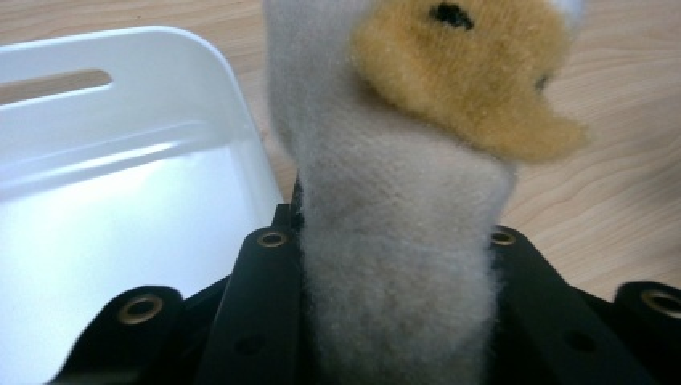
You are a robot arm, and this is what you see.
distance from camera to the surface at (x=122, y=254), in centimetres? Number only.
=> 23.5
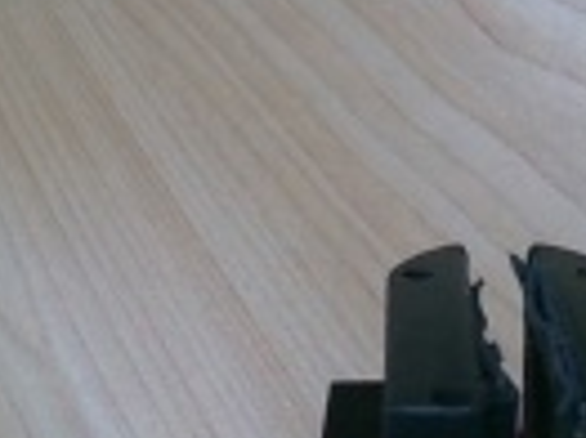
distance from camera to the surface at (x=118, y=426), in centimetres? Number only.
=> 18.2
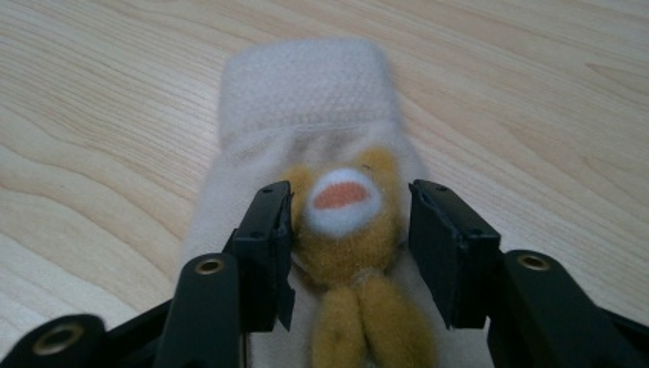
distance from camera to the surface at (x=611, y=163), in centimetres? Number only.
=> 14.7
